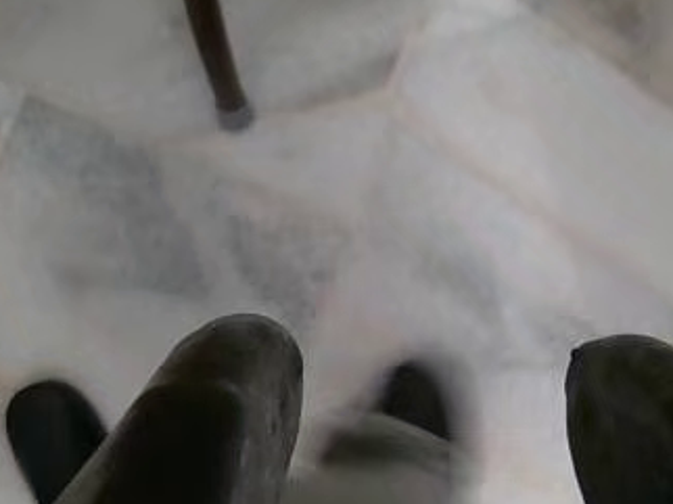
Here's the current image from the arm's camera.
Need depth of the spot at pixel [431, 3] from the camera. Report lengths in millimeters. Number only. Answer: 659
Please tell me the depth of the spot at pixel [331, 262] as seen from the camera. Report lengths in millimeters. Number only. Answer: 654
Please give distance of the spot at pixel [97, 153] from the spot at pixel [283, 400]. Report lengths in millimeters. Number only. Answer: 595
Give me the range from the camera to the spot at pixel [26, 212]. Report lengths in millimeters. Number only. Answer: 659
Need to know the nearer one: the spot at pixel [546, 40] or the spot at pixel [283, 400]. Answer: spot at pixel [283, 400]
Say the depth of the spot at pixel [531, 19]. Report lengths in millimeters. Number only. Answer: 656
